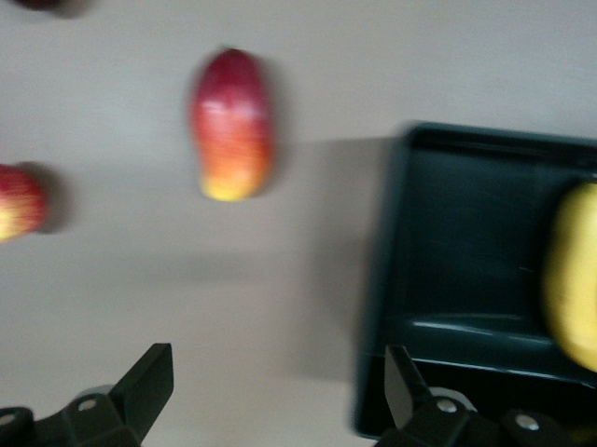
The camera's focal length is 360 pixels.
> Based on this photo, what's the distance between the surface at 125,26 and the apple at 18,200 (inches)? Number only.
7.0
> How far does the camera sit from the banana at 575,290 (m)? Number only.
0.306
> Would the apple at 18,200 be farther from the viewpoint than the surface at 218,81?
yes
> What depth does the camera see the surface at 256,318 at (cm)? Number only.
37.9
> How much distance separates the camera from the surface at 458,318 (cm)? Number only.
36.0
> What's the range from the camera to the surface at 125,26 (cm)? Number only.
31.4
